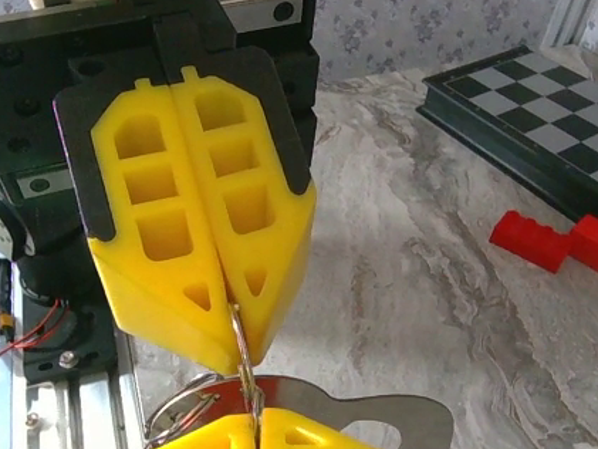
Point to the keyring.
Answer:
(245, 353)

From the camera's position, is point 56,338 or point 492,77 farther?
point 492,77

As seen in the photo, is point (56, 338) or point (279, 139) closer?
point (279, 139)

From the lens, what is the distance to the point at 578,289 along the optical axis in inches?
19.93

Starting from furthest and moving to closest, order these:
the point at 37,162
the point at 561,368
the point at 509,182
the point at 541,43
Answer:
the point at 541,43, the point at 509,182, the point at 561,368, the point at 37,162

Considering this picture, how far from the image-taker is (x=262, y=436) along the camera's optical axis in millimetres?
81

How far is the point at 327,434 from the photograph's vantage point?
82 millimetres

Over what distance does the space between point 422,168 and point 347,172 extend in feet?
0.273

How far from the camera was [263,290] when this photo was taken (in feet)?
0.376

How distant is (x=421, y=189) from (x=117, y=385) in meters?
0.359

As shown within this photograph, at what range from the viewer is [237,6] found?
154mm

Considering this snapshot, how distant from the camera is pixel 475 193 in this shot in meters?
0.593

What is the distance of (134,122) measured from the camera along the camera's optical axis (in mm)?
124

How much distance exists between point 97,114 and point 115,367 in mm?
341

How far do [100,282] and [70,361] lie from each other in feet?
0.246

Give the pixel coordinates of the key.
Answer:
[284,391]

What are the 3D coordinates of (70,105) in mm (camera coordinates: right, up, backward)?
(-52, 27, -121)

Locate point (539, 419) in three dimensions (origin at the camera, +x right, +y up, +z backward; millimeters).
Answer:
(173, -141, -413)

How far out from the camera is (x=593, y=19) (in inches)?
34.13
